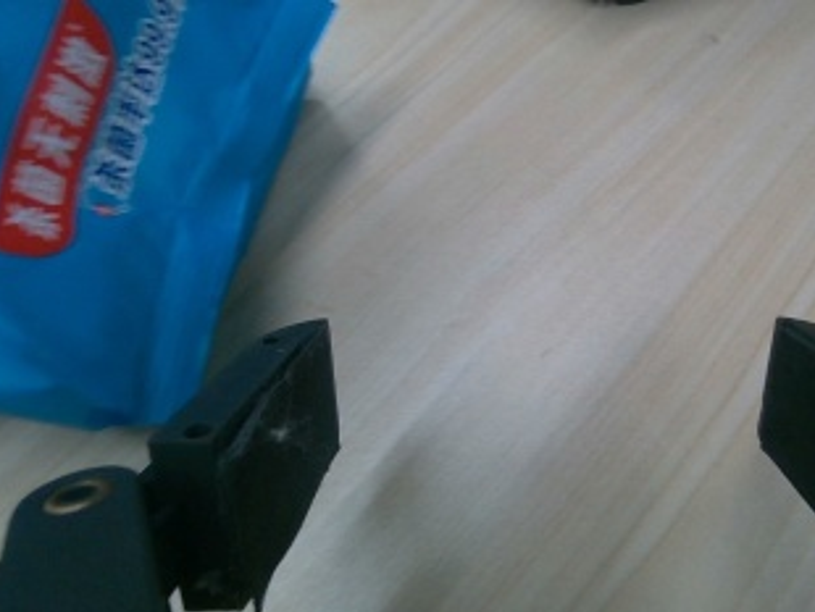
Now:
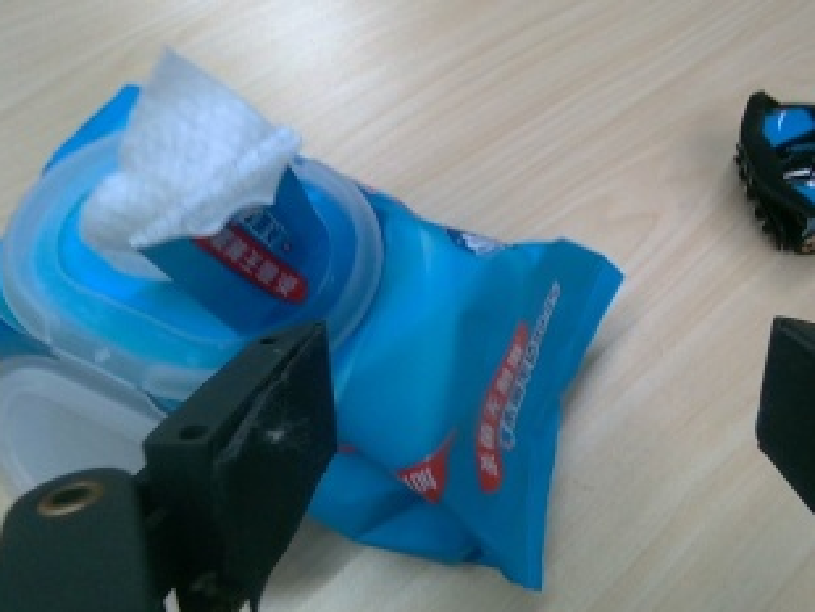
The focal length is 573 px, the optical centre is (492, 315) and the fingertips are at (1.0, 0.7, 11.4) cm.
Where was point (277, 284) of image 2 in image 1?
out of view
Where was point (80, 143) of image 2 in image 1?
out of view
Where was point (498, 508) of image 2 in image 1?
[70, 293]
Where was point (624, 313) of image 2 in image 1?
[392, 95]
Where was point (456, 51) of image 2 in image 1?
out of view
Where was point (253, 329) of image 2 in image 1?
out of view
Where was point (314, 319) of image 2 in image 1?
out of view
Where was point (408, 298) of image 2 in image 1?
out of view
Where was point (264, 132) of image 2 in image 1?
out of view
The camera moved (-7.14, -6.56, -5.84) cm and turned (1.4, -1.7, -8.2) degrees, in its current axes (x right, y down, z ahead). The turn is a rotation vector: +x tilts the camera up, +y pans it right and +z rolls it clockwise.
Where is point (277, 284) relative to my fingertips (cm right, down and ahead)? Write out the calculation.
Same point in image 1: out of view, so can't triangulate
Depth ≈ 14.3 cm
Right of the camera = (x - centre x) · depth / focal length = (277 - 492) · 14.3 / 573 = -5.4 cm
Down from the camera = (y - centre y) · depth / focal length = (284 - 315) · 14.3 / 573 = -0.8 cm
From the fingertips = (right, down, depth) - fingertips = (-5.4, -0.8, 14.3) - (1.0, 0.7, 11.4) = (-6.4, -1.5, 2.9) cm
Is that point where the fingertips would close? no
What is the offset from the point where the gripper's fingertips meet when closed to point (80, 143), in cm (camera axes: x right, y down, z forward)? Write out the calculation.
Same point in image 1: out of view, so can't triangulate
Depth ≈ 21.6 cm
Right of the camera ≈ -15.7 cm
Down from the camera ≈ -6.6 cm
From the fingertips = (right, down, depth) - fingertips = (-15.7, -6.6, 21.6) - (1.0, 0.7, 11.4) = (-16.7, -7.3, 10.2) cm
Is that point where the fingertips would close? no
